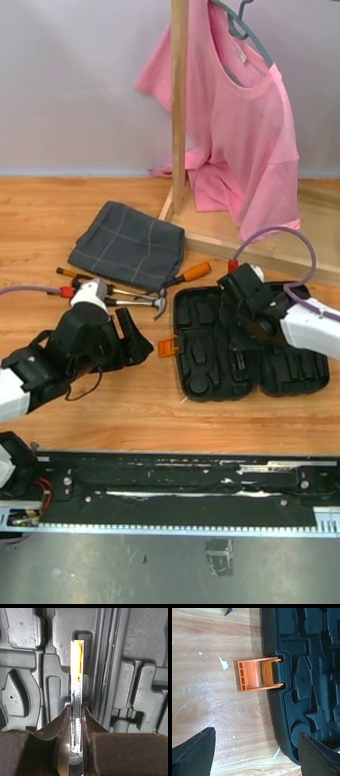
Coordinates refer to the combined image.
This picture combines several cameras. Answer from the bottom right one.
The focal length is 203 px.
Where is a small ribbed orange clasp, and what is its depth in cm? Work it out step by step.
Position in the image: (259, 673)
Opposite edges: (258, 658), (262, 689)
Size in pixels = sqrt((262 - 258)^2 + (689 - 658)^2) = 31 px
Actual size ≈ 3.6 cm
Depth = focal length * actual size / size in pixels = 203 * 3.6 / 31 = 23.6 cm
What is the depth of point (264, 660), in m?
0.24
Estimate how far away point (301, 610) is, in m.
0.25
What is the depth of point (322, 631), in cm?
27.7
